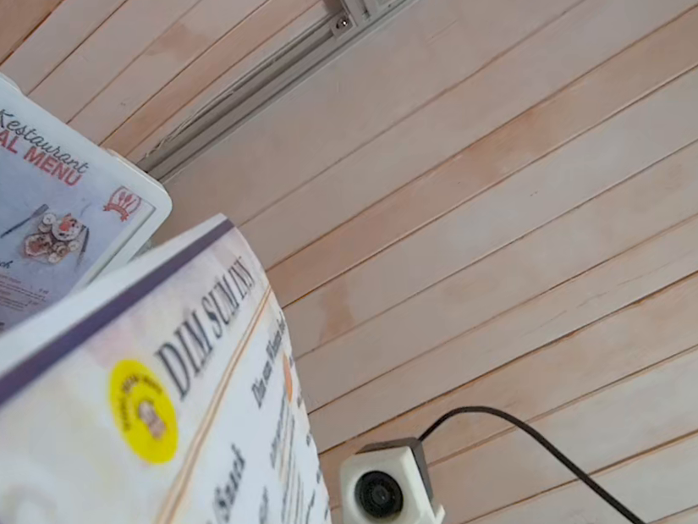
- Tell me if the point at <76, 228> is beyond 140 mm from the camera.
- yes
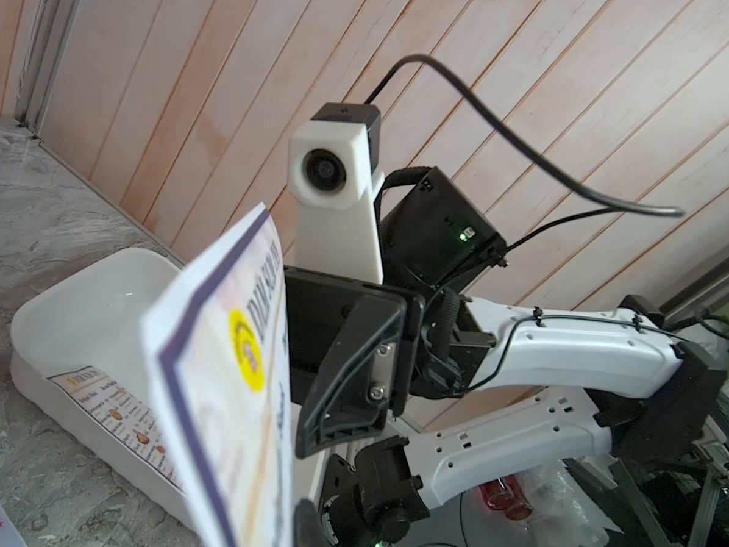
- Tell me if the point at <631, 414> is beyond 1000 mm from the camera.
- no
